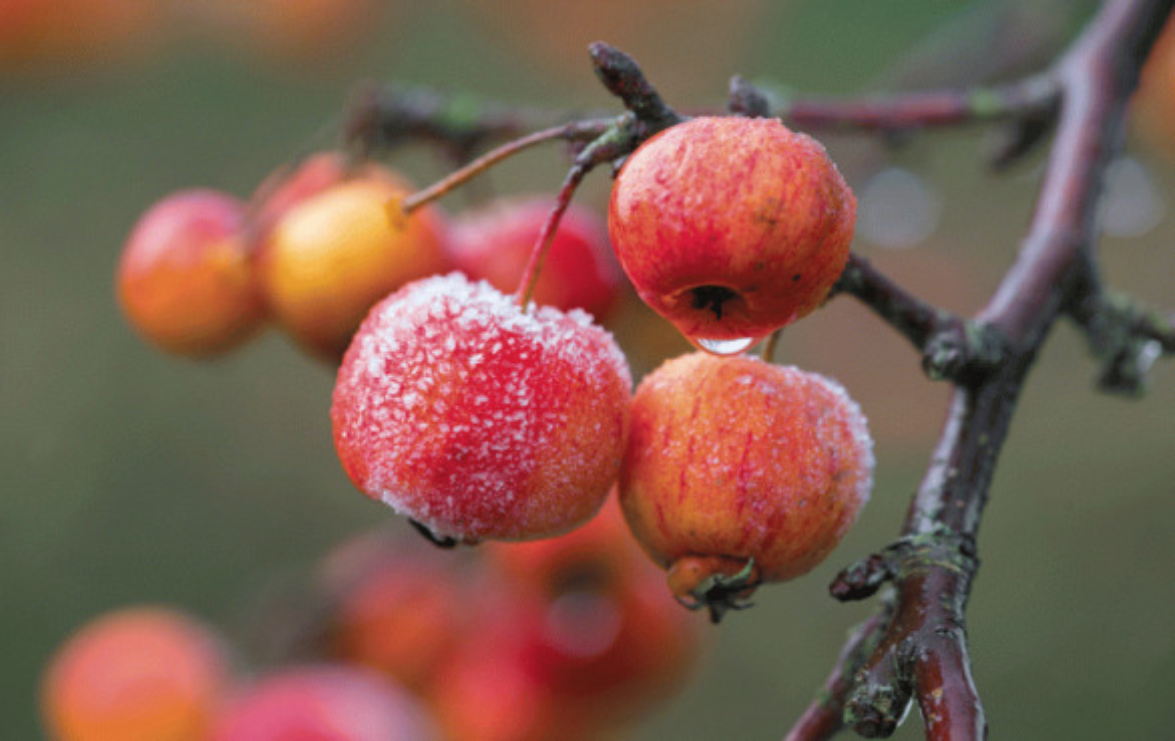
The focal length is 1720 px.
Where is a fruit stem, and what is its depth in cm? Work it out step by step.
Position in the image: (477, 167)
Edges: (392, 211), (573, 125)
Span in the image = sqrt((573 - 392)^2 + (211 - 125)^2) = 200 px
Real span: about 2.0 cm
Distance from the camera = focal length * real span / span in the image = 1720 * 2.0 / 200 = 17.2 cm
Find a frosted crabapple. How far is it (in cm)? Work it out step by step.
Position in the image: (481, 412)
Edges: (338, 376), (623, 446)
Span in the image = sqrt((623 - 338)^2 + (446 - 376)^2) = 293 px
Real span: about 2.8 cm
Distance from the camera = focal length * real span / span in the image = 1720 * 2.8 / 293 = 16.4 cm
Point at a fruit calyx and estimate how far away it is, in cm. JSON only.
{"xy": [714, 583], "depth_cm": 16.6}
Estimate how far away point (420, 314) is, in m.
0.166
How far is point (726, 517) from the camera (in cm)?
16.4
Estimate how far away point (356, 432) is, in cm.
16.6
